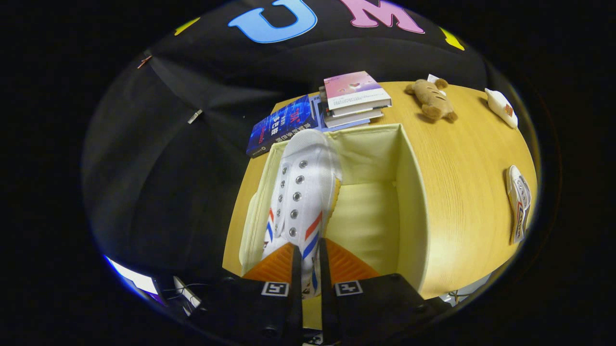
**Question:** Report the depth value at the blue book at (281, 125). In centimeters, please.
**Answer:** 46.2 centimeters.

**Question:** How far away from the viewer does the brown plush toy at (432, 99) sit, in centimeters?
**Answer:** 29.1 centimeters.

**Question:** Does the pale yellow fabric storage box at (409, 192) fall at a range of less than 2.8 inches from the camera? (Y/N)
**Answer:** N.

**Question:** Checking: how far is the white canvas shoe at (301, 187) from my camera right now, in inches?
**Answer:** 5.5 inches.

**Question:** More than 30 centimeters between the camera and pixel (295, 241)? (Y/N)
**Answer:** N.

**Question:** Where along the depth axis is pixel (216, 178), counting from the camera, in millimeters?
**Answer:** 752 millimeters.

